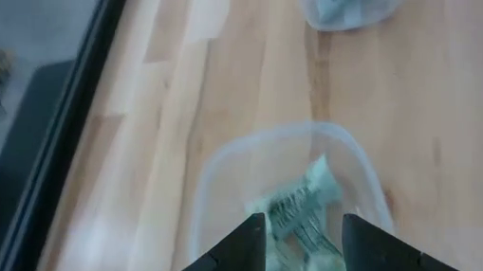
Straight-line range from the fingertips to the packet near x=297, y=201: 6.6 centimeters.
